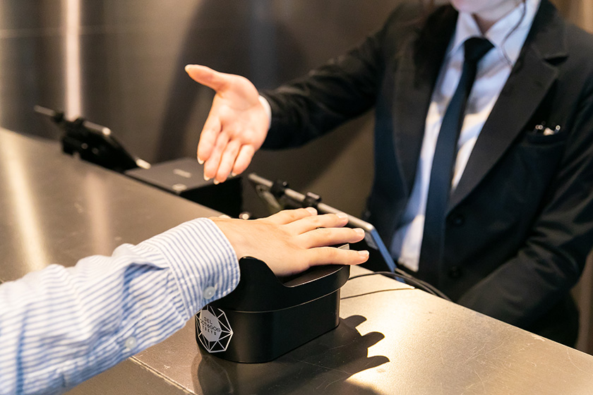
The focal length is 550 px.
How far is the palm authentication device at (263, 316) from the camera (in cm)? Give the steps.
Opposite edges: (195, 316), (339, 315)
True size: about 18.3 cm
Size in the image = sqrt((339 - 195)^2 + (316 - 315)^2) = 144 px
Depth = focal length * true size / size in the image = 550 * 18.3 / 144 = 69.9 cm
